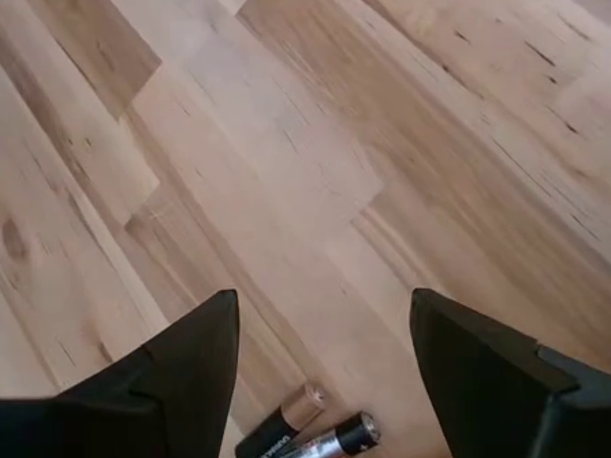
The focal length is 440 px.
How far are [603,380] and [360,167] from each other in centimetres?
13.9

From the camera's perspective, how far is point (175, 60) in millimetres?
235

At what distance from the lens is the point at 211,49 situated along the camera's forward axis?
22.7cm

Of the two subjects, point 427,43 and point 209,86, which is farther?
point 209,86

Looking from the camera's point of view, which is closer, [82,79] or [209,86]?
[209,86]

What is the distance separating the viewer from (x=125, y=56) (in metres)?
0.25

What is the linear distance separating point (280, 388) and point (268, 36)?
16.7 centimetres

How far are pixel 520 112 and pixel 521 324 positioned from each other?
0.08 metres

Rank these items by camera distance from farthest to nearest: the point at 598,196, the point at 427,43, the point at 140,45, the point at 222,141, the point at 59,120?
the point at 59,120
the point at 140,45
the point at 222,141
the point at 427,43
the point at 598,196

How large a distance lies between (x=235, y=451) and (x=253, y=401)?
0.080 ft

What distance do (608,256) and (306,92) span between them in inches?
5.39

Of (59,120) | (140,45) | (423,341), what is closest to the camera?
(423,341)

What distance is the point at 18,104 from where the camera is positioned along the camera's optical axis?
0.28m

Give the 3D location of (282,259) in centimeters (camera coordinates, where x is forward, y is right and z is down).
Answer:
(20.5, -1.1, 1.4)

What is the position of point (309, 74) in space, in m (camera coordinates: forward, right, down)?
(0.205, 0.002, -0.071)

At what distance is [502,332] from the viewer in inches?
3.24

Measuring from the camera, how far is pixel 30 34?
282mm

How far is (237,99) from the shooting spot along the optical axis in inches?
8.64

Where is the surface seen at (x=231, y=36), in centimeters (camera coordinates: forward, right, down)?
(22.3, -3.7, -9.7)

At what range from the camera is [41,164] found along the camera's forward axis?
27.1cm

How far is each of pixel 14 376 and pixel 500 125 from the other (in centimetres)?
30.6

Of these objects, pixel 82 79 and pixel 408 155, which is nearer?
pixel 408 155

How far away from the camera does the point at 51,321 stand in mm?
260
